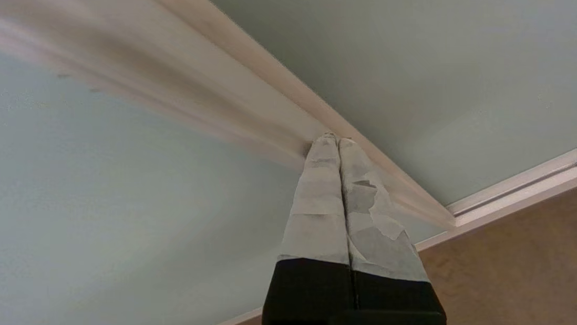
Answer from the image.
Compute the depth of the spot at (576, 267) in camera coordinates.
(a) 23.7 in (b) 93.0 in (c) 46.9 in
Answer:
a
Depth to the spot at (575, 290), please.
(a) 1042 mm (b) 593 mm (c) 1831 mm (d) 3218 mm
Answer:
b
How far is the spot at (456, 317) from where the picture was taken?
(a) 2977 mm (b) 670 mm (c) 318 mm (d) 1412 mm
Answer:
b
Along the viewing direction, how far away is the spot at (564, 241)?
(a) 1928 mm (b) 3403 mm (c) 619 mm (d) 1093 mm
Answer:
c
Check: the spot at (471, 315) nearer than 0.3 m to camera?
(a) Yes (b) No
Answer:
b
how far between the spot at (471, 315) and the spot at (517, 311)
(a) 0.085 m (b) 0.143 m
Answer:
a
